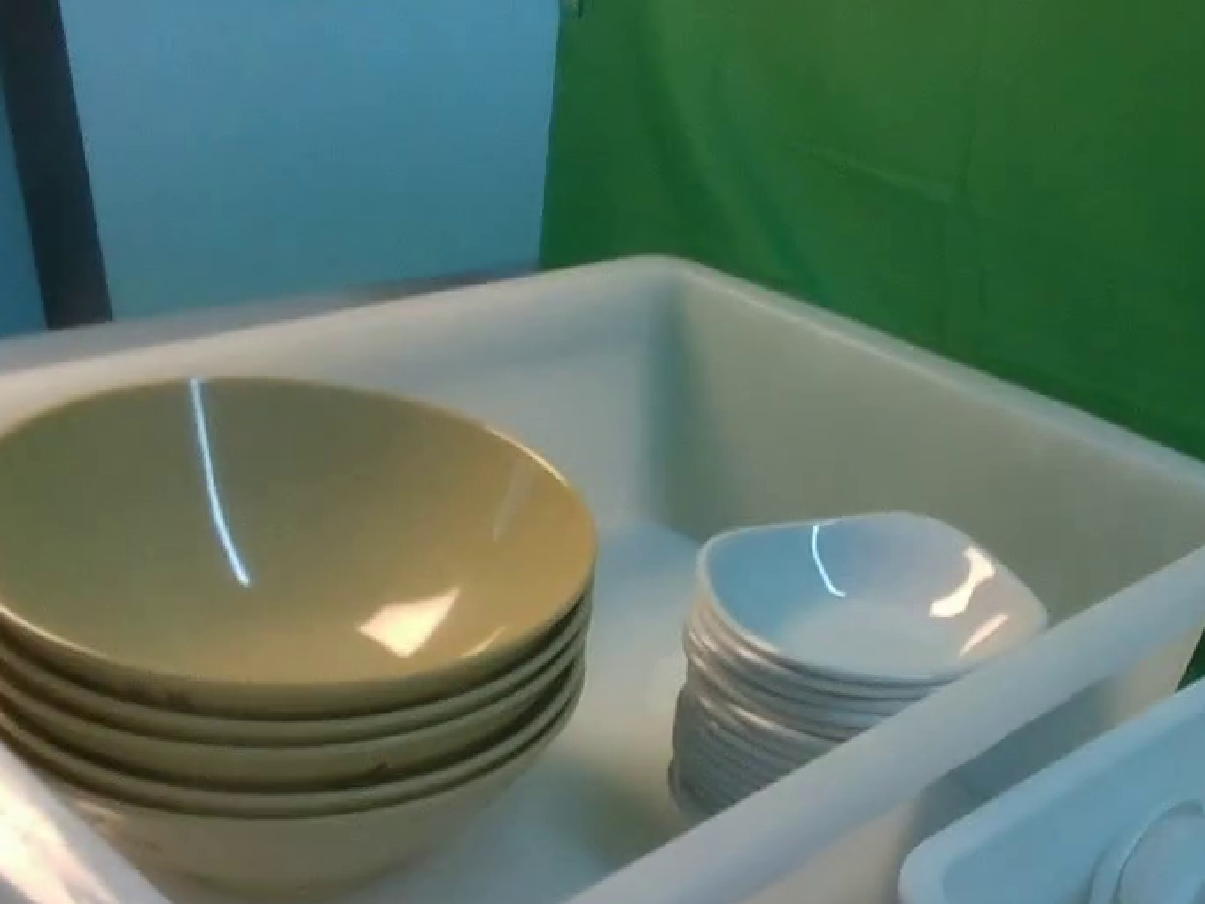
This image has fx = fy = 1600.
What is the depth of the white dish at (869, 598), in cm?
60.5
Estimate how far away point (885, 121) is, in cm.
81.8
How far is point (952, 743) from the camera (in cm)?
50.7
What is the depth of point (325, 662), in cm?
63.9
